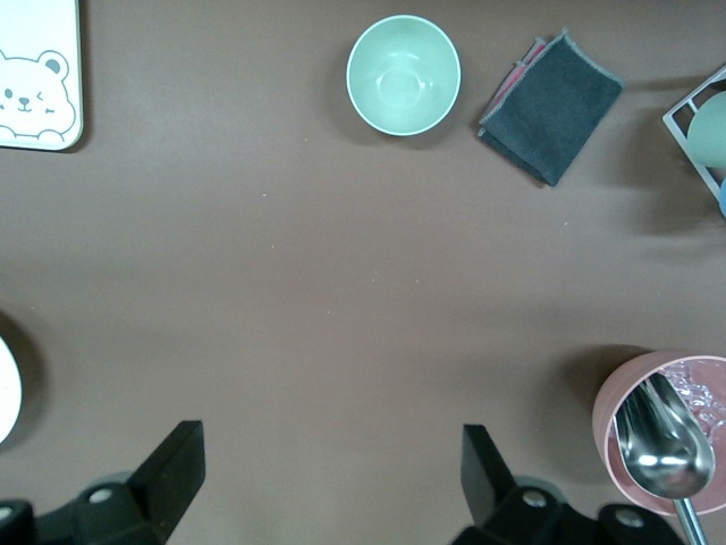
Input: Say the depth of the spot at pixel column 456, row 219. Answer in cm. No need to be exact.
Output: 53 cm
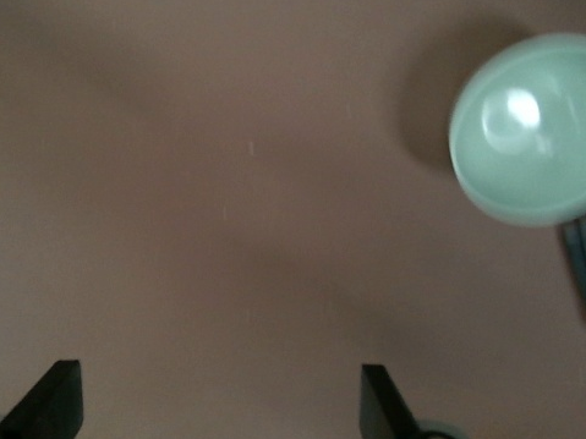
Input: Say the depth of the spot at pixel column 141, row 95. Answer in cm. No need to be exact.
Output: 37 cm
